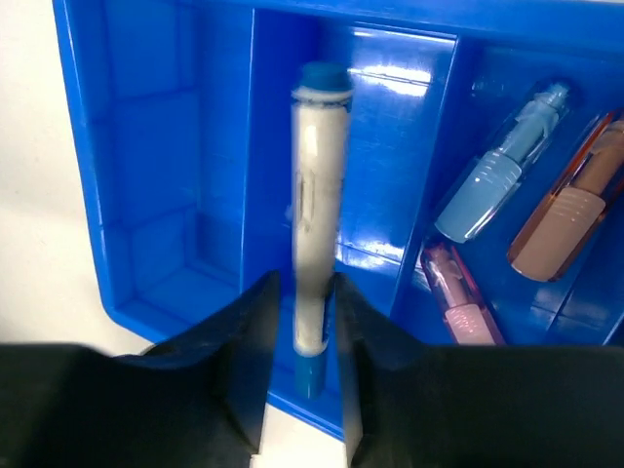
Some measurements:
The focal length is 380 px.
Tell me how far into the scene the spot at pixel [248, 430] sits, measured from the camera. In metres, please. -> 0.086
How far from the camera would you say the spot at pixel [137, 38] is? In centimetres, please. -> 19.6
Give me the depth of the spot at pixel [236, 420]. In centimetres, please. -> 7.5
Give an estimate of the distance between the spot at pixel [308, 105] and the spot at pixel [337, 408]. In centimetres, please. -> 15.9
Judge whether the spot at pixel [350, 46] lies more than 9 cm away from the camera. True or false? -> true
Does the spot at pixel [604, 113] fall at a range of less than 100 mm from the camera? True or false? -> false
